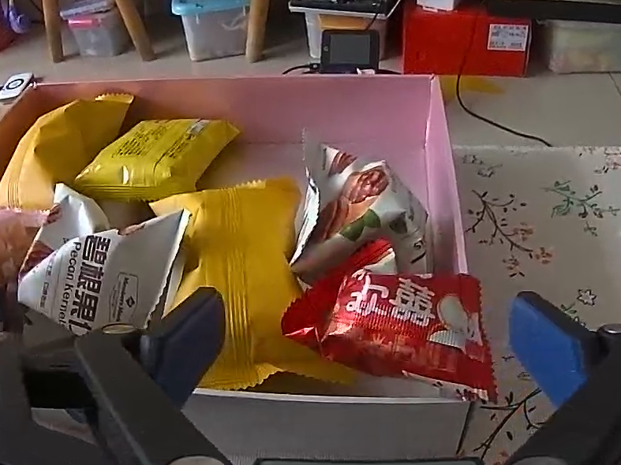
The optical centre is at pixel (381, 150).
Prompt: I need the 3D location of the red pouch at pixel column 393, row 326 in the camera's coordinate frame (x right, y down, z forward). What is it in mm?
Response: (6, 50, 170)

